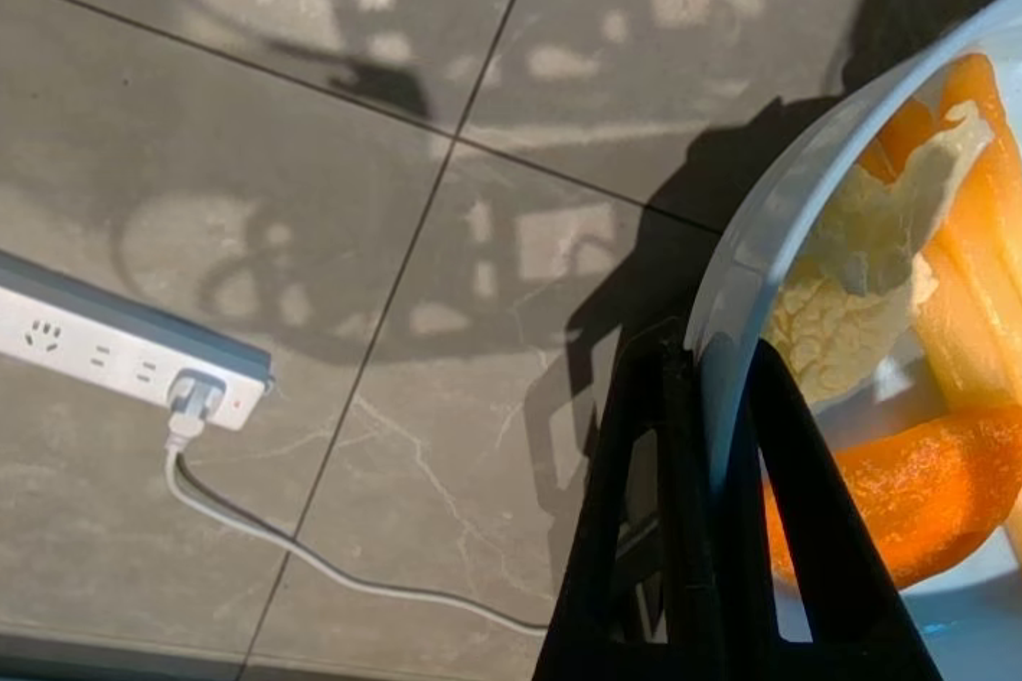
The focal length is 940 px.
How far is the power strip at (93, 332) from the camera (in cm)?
64.0
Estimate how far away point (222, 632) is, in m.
0.90
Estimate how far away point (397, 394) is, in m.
0.73
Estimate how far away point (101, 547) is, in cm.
79.8
